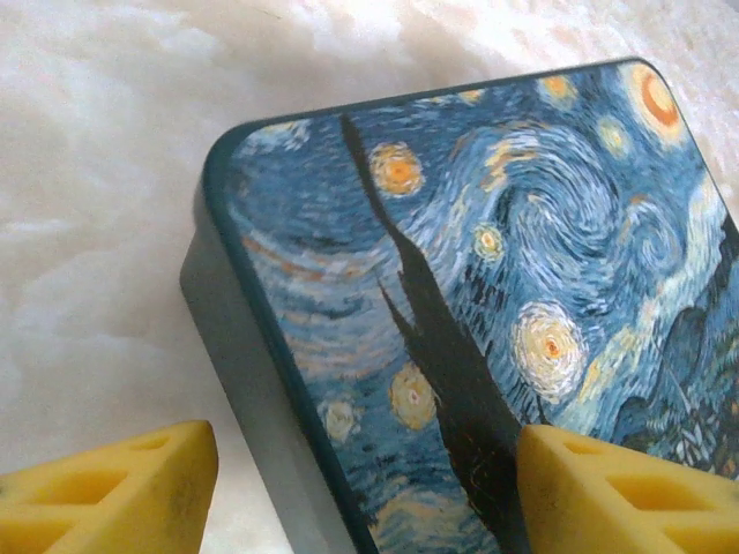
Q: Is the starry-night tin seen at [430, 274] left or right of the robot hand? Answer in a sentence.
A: The starry-night tin seen at [430, 274] lies to the gripper's right.
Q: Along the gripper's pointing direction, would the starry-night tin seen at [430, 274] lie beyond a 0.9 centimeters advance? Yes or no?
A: Yes.
